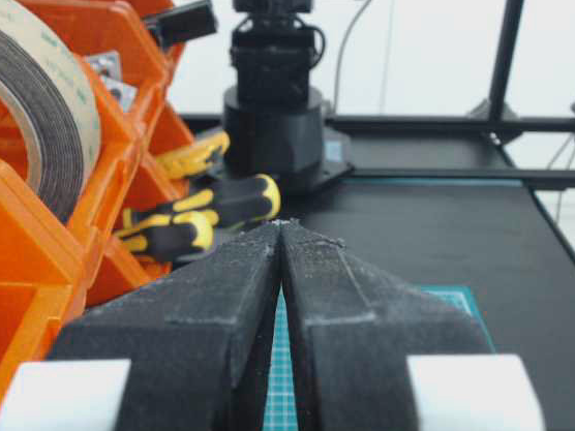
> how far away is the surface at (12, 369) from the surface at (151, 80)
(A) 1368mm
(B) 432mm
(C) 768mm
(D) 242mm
(D)
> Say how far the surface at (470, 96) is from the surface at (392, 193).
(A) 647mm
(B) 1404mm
(B)
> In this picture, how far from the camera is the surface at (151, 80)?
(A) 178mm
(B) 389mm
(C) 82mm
(B)
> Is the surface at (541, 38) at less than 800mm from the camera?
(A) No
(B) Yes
(A)
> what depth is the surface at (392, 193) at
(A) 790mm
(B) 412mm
(A)
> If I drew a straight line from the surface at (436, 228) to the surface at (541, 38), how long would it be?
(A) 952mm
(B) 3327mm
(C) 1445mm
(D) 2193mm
(C)
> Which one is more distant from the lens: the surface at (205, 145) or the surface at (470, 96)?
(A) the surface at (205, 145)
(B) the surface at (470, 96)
(B)
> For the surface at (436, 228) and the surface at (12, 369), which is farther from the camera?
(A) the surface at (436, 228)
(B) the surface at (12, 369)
(A)
